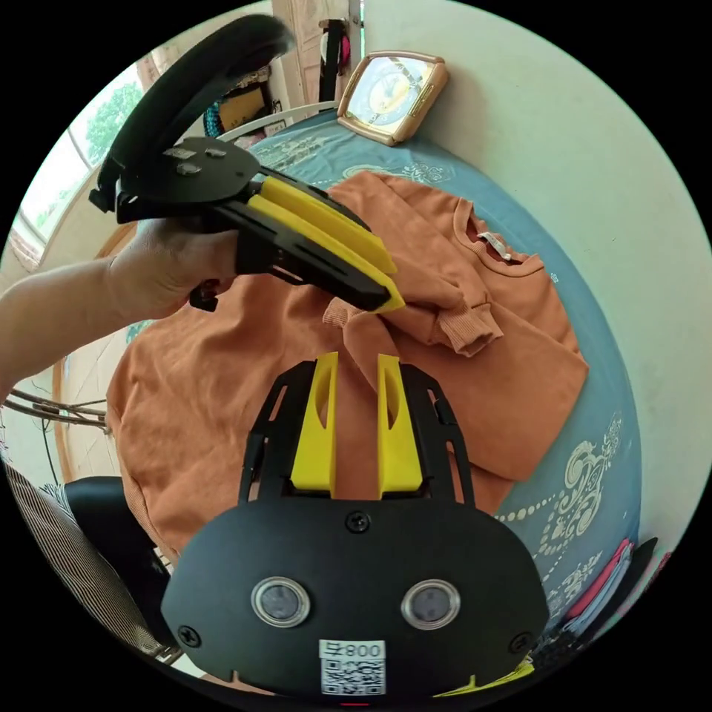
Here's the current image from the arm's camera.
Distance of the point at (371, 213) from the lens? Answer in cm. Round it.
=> About 31 centimeters
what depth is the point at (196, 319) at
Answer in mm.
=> About 294 millimeters
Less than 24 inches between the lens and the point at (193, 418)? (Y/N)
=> Y
